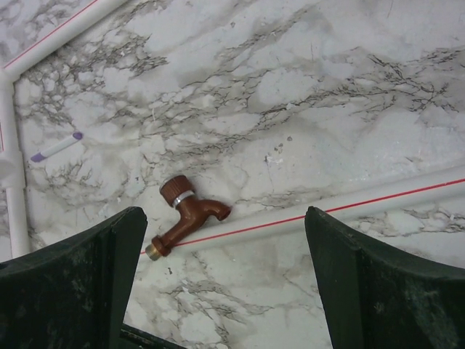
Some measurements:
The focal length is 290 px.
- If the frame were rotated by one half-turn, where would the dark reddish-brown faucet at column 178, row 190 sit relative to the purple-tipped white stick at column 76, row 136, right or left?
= left
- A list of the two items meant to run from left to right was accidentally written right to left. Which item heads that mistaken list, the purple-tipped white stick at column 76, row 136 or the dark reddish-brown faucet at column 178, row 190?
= the dark reddish-brown faucet
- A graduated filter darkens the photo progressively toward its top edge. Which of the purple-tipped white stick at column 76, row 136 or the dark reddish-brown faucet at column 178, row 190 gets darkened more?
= the purple-tipped white stick
